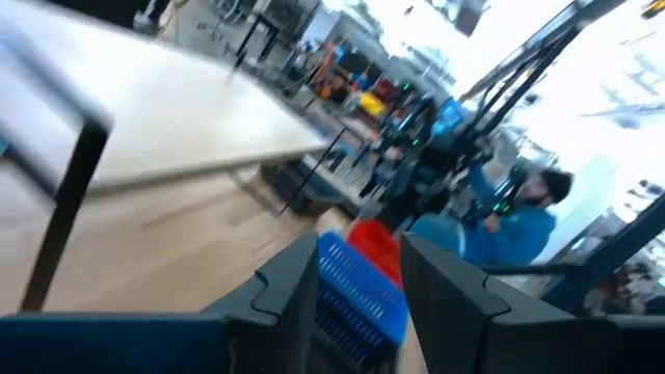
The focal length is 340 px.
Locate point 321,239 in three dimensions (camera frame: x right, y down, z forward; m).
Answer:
(-0.019, 0.071, 0.489)

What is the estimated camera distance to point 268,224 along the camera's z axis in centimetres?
52.1

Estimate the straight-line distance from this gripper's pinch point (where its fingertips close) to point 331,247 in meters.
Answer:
0.393

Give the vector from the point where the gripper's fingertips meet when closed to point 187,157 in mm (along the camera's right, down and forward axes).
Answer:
(-105, -40, 107)

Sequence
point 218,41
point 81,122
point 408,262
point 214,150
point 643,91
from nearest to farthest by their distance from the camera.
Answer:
point 408,262, point 81,122, point 214,150, point 643,91, point 218,41

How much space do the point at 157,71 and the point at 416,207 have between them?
492mm

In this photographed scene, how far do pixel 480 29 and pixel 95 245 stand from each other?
10.667ft

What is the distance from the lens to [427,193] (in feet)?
2.053

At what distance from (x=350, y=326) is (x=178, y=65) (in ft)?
1.133

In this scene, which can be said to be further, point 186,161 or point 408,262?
point 186,161

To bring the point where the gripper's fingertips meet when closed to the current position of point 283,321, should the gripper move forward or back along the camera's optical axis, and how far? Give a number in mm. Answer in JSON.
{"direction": "back", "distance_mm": 52}

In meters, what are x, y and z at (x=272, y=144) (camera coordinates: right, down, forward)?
(-0.064, -0.046, 0.346)

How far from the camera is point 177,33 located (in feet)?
10.255

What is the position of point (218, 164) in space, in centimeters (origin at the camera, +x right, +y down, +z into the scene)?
(-8.3, -1.8, 24.0)

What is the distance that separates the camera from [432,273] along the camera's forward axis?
80mm

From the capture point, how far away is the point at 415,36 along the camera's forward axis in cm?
301.3

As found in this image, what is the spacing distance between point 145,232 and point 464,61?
10.211 feet

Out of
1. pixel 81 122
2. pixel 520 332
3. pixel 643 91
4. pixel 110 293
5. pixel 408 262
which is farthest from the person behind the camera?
pixel 643 91

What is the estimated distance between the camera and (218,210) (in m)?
0.467

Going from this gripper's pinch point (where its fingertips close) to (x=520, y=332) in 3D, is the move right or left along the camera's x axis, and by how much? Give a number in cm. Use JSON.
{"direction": "right", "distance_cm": 1.8}

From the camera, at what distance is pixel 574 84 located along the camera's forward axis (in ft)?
8.597

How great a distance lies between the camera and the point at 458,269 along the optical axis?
0.077 meters

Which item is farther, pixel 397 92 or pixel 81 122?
pixel 397 92

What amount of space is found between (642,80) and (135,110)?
3.361m

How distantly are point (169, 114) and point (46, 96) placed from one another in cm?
8.1

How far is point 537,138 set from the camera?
2740 millimetres
